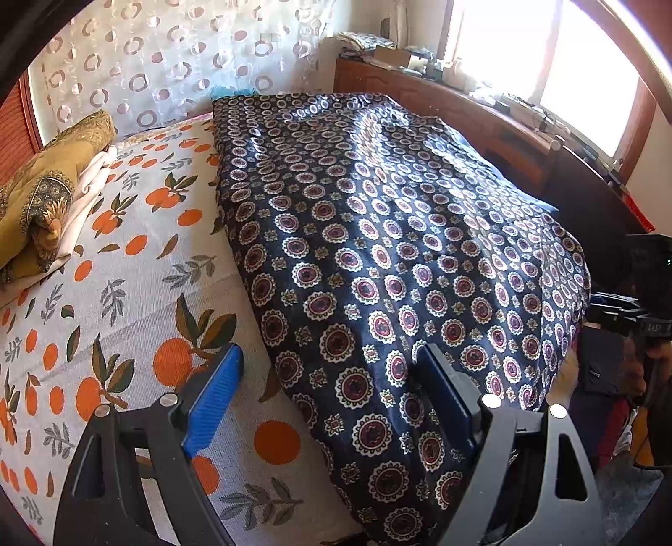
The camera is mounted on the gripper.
Prompt: Where in the image can you see an orange-print sheet? Answer "not visible" if you can't see it.
Response: <126, 294>

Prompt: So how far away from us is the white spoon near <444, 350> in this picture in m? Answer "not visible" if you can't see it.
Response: not visible

Prompt: If I'm looking through this camera, how far away is point <153, 166> in m?
Response: 0.213 meters

